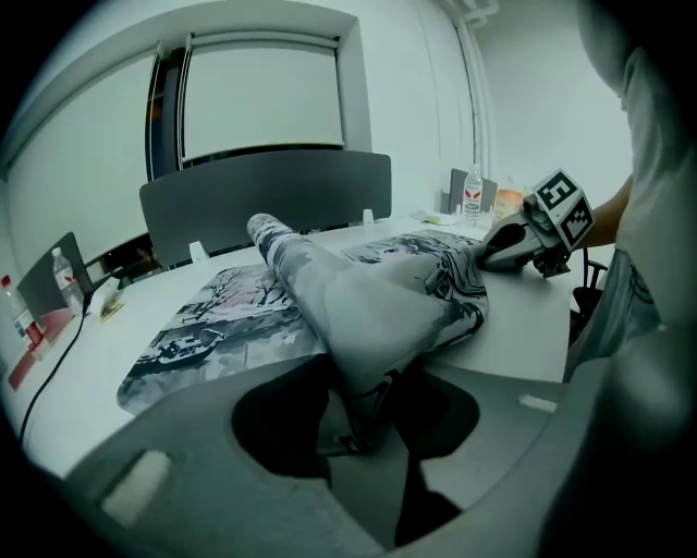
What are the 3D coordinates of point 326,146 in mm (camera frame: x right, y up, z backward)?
(-107, 590, -631)

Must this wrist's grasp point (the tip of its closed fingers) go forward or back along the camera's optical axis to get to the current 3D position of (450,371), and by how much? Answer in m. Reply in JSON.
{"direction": "back", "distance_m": 0.046}

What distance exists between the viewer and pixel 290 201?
1.408 ft

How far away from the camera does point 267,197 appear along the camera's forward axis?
397 mm

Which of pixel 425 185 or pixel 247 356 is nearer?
pixel 247 356

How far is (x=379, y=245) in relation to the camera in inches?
13.90

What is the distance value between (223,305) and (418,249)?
1.155 feet

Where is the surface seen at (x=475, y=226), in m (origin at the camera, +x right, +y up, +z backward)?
(0.456, 0.182, -0.499)

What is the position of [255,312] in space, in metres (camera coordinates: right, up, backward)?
(-0.106, -0.041, -0.169)

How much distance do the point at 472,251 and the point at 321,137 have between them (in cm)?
75.6

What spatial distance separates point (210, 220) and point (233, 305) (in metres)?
0.33

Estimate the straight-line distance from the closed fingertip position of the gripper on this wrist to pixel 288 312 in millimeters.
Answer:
94

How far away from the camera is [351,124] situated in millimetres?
578

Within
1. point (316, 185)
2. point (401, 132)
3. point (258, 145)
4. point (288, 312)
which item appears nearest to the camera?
point (288, 312)

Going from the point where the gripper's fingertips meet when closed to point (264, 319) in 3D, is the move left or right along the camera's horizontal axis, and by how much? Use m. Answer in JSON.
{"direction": "left", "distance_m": 0.097}

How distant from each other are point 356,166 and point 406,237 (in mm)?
288

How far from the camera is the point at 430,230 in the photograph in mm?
467

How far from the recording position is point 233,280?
9.50 inches

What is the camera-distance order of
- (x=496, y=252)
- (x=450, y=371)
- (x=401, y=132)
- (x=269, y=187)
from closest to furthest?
(x=450, y=371)
(x=496, y=252)
(x=269, y=187)
(x=401, y=132)

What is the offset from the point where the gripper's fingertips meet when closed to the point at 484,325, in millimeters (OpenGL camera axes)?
(122, 6, -20)

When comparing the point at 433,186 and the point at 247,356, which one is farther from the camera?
the point at 433,186

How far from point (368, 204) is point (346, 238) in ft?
0.68

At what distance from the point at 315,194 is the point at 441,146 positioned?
0.85 metres

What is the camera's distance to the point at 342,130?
0.62 m

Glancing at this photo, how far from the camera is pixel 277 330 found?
0.14 m

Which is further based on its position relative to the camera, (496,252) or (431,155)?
(431,155)

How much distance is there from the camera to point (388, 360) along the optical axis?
0.07 meters
